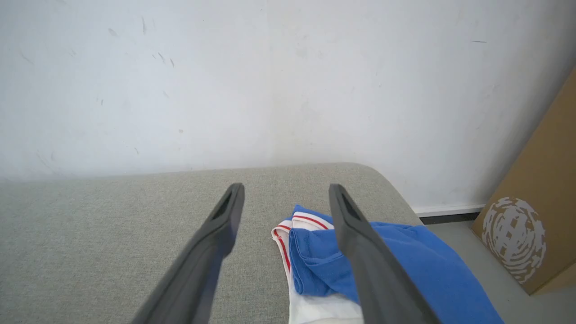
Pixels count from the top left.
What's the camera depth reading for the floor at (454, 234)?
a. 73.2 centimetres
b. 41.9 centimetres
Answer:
a. 73.2 centimetres
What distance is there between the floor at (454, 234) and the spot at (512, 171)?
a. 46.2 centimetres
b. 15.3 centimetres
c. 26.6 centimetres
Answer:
c. 26.6 centimetres
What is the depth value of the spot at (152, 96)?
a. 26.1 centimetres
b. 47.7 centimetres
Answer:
b. 47.7 centimetres
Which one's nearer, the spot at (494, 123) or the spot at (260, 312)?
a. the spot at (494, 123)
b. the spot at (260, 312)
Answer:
b. the spot at (260, 312)
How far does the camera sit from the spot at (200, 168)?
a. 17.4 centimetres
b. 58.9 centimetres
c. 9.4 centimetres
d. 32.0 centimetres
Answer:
b. 58.9 centimetres
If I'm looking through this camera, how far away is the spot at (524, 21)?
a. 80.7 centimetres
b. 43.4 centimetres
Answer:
b. 43.4 centimetres
